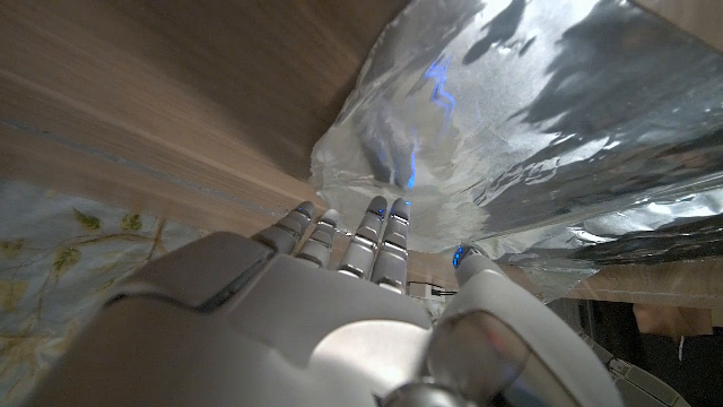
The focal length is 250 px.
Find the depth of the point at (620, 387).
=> It's about 33.6 centimetres away.
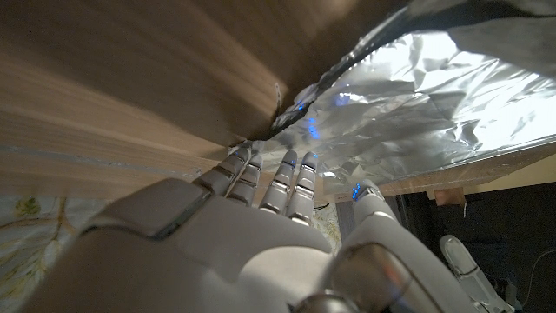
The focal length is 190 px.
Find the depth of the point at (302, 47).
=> It's about 8.8 centimetres away.
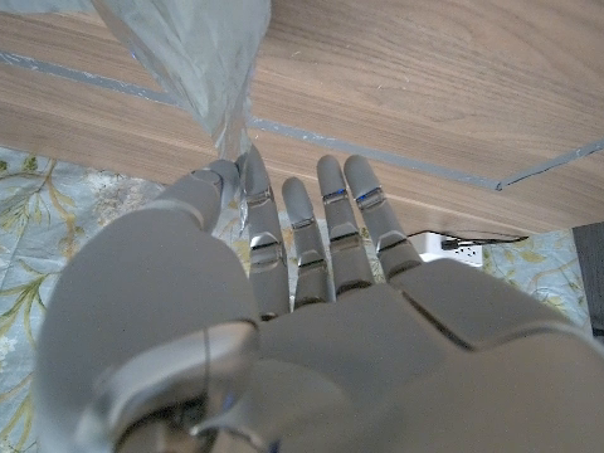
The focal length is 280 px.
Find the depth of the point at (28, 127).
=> It's about 38.1 centimetres away.
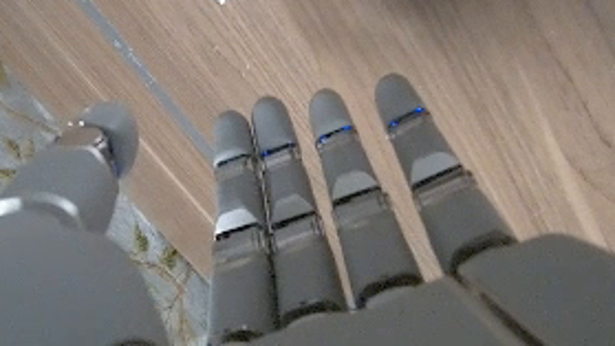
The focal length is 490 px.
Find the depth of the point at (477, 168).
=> It's about 24.5 centimetres away.
